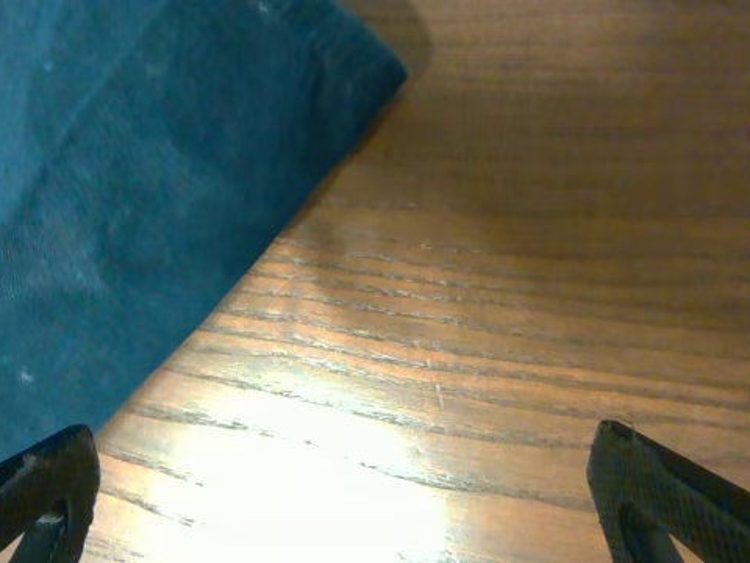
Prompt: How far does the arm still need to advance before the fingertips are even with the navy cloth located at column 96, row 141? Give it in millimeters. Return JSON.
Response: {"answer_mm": 101}

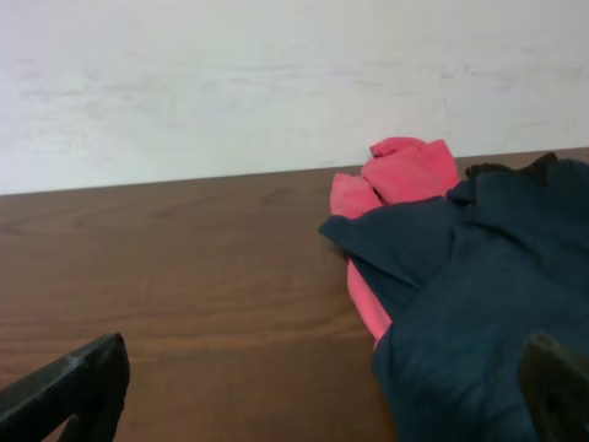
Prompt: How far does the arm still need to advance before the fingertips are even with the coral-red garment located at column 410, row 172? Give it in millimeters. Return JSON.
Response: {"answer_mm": 420}

